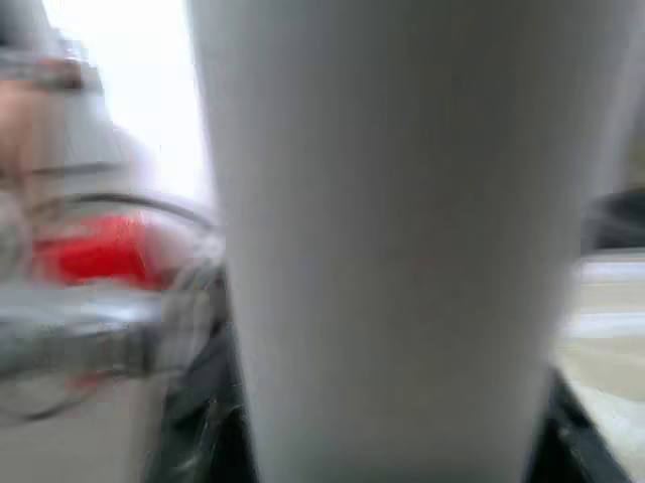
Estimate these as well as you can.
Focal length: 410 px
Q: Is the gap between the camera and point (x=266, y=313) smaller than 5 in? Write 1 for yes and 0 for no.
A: 1
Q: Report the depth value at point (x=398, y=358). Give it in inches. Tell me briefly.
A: Roughly 2.0 in from the viewpoint.
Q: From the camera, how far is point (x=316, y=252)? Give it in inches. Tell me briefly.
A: Point (x=316, y=252) sits about 1.9 in away.
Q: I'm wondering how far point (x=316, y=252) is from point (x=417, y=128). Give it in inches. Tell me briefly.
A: Roughly 0.7 in in a straight line.
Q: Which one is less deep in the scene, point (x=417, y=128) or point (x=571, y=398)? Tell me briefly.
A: That's point (x=417, y=128).
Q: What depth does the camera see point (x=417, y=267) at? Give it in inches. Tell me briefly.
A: Maybe 1.8 in.
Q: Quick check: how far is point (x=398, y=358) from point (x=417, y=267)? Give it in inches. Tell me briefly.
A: They're about 0.5 in apart.
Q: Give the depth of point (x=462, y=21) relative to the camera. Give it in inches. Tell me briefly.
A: Roughly 1.5 in from the viewpoint.
